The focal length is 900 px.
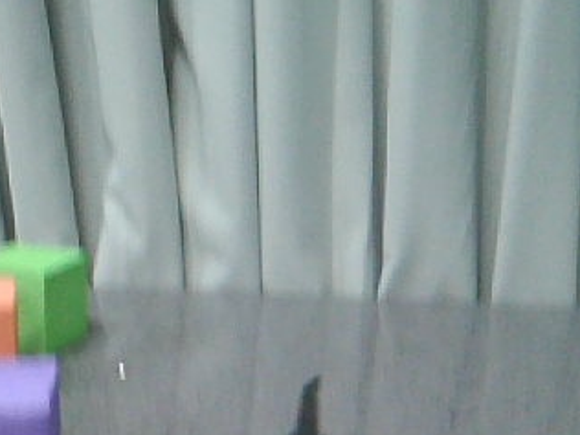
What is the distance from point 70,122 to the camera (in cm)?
78.9

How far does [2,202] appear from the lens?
0.80 metres

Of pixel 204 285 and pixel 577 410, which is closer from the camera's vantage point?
pixel 577 410

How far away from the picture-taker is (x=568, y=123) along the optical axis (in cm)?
76.9

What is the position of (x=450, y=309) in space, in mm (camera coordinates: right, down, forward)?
(138, 79, 776)

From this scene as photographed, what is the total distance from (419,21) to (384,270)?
8.45 inches

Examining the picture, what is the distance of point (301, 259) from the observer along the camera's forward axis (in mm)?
801

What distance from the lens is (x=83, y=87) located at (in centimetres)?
78.2

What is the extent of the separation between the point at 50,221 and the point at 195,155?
140mm

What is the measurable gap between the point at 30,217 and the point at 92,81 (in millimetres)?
130

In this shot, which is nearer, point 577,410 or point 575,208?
point 577,410

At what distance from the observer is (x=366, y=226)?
2.602ft

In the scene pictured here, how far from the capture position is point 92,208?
80.5cm

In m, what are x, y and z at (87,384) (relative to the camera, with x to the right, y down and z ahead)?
(-0.131, 0.108, 0.578)

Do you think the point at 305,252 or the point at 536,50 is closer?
the point at 536,50

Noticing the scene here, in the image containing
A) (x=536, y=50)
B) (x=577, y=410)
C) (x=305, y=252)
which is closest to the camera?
(x=577, y=410)

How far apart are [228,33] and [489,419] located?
1.253 ft

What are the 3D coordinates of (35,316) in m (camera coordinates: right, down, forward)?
(-0.173, 0.067, 0.610)

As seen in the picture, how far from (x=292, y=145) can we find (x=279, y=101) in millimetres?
39

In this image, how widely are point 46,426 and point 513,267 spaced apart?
0.51 m

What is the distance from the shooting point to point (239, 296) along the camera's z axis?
784 millimetres

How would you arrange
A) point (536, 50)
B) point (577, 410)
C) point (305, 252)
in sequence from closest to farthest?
point (577, 410) → point (536, 50) → point (305, 252)

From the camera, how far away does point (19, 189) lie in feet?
2.57
